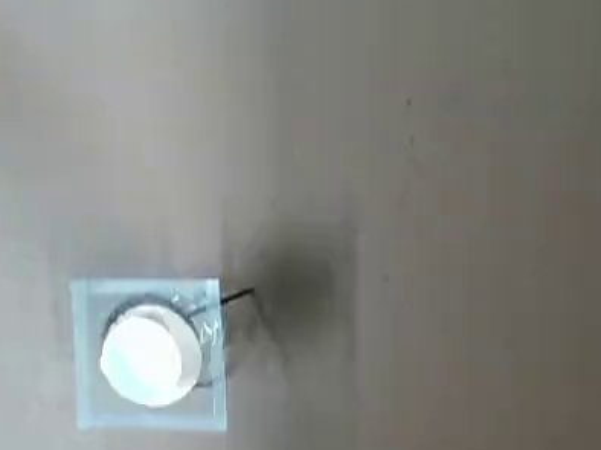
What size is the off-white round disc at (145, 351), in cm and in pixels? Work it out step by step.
Actual size ≈ 7.9 cm
Endpoints: (115, 321), (187, 393)
Size in pixels = √((187 − 115)² + (393 − 321)²) = 102 px
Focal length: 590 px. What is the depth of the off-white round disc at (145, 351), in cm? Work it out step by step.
Distance = focal length × actual size ÷ size in pixels = 590 × 7.9 ÷ 102 = 45.7 cm
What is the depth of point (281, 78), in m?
0.578
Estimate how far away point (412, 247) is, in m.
0.591
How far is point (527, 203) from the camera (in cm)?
58.0
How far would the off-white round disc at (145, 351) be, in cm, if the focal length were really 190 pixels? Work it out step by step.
Distance = focal length × actual size ÷ size in pixels = 190 × 7.9 ÷ 102 = 14.7 cm
